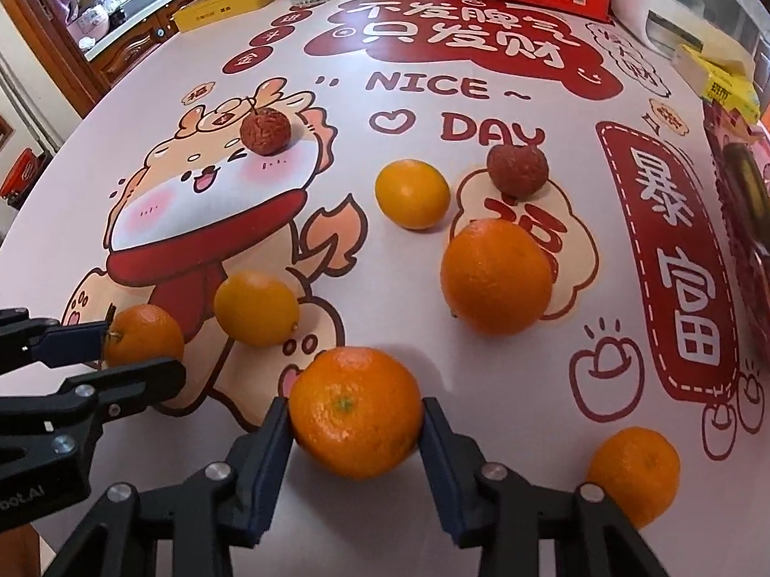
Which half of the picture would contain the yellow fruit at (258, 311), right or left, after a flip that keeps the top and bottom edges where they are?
right

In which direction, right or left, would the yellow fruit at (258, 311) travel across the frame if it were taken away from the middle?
left

